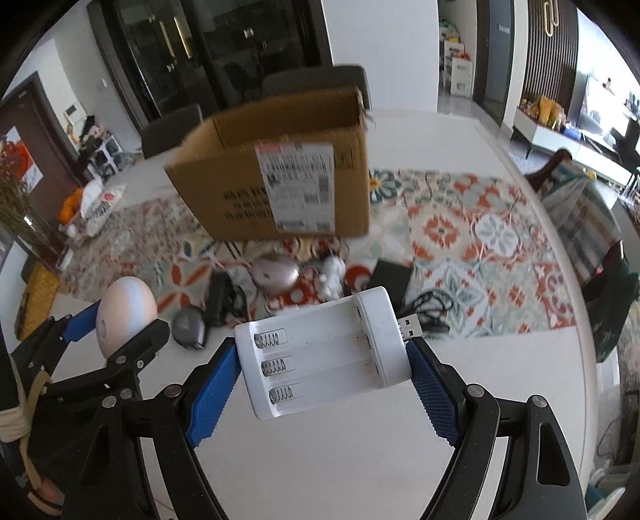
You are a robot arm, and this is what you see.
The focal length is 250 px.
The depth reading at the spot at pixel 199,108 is 621 millimetres.
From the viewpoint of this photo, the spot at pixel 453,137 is 440 millimetres away.
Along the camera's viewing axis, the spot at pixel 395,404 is 209 millimetres out.
